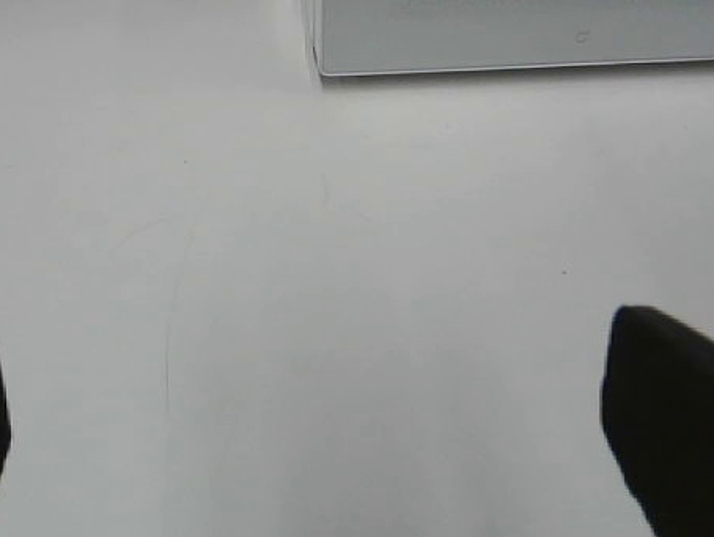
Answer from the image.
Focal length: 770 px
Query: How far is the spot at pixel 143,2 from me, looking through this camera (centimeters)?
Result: About 58.3 cm from the camera.
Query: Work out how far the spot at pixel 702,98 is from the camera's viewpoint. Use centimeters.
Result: Its depth is about 53.5 cm.
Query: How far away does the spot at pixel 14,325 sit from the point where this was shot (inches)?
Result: Approximately 16.0 in.
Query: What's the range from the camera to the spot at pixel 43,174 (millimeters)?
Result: Maybe 472 mm.
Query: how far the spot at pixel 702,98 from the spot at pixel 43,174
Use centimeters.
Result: Looks like 43.5 cm.
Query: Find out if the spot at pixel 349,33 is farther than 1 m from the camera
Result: no
